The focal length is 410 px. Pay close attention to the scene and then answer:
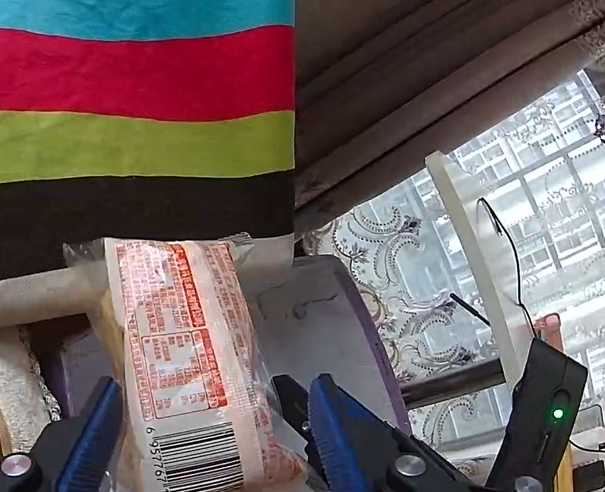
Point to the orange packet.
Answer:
(199, 394)

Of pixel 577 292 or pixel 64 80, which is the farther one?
pixel 577 292

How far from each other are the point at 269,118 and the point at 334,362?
270 millimetres

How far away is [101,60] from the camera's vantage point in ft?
0.731

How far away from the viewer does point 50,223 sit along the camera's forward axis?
156 mm

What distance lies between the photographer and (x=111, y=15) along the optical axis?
0.236 meters

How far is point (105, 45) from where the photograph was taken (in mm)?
229

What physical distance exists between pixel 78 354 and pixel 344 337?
0.306 m

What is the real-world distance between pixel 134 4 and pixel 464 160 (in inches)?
41.63

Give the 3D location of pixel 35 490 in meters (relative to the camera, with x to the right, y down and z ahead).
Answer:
(-0.050, 0.048, 0.058)

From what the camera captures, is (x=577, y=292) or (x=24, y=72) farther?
(x=577, y=292)

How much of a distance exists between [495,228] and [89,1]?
731 millimetres

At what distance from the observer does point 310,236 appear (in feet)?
4.244

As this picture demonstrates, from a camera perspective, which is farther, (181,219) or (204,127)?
(204,127)

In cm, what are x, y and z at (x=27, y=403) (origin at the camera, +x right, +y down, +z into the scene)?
(-10.0, 5.8, 12.0)

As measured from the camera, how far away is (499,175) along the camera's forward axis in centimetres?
105.5

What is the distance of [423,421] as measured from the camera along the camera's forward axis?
1123 millimetres

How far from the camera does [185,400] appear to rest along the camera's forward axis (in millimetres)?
127
